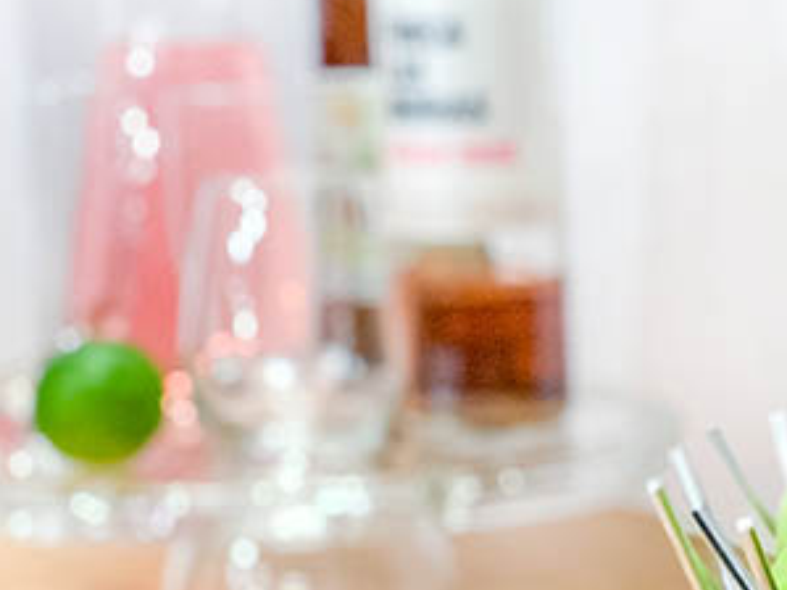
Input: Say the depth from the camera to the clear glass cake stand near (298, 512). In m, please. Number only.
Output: 1.41
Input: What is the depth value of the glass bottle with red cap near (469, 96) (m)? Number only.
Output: 1.38
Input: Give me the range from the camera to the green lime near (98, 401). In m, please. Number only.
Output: 1.36
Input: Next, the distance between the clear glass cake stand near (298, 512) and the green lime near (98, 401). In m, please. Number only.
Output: 0.09
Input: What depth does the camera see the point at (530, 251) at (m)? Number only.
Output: 1.46
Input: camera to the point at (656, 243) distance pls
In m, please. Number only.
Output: 1.56
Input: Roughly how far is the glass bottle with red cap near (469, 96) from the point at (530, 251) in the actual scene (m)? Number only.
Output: 0.10
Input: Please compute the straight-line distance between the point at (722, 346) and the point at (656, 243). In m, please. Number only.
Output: 0.06
